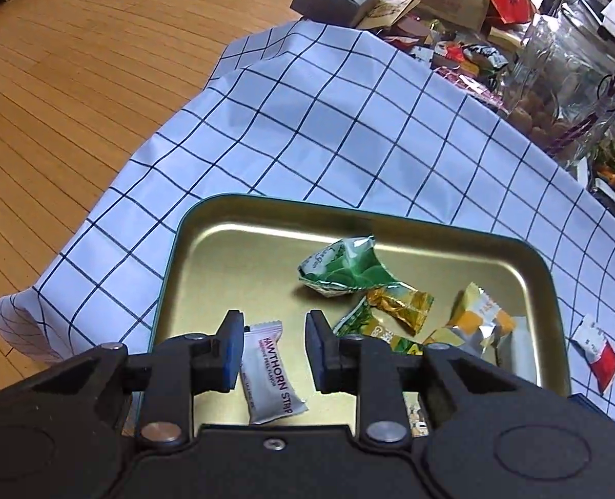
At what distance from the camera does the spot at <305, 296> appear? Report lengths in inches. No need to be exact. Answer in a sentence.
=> The spot at <305, 296> has a depth from the camera of 11 inches.
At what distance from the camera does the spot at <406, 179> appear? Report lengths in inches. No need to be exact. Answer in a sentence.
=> The spot at <406, 179> has a depth from the camera of 13 inches.
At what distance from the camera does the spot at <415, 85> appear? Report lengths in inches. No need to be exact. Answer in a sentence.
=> The spot at <415, 85> has a depth from the camera of 13 inches.
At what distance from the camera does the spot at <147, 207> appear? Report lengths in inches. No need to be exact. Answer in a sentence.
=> The spot at <147, 207> has a depth from the camera of 11 inches.
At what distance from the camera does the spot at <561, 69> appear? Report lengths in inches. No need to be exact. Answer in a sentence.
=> The spot at <561, 69> has a depth from the camera of 12 inches.
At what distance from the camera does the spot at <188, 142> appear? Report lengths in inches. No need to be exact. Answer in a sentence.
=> The spot at <188, 142> has a depth from the camera of 13 inches.
